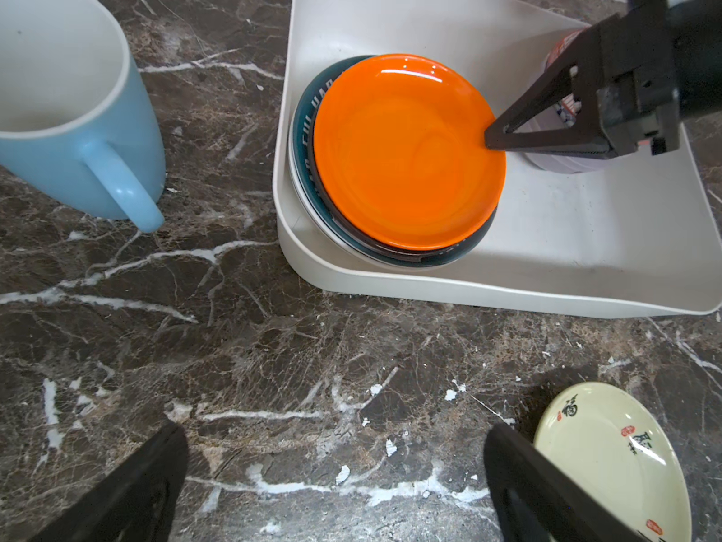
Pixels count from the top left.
Question: Tell me which of the spot at (624, 371) and the spot at (223, 332) sits nearer to the lens.
Answer: the spot at (223, 332)

Question: How far into the scene is the spot at (593, 371), counting from the camera (metres)?
Answer: 0.306m

Question: Distance of the spot at (544, 399) from the lens (metres)?
Answer: 0.282m

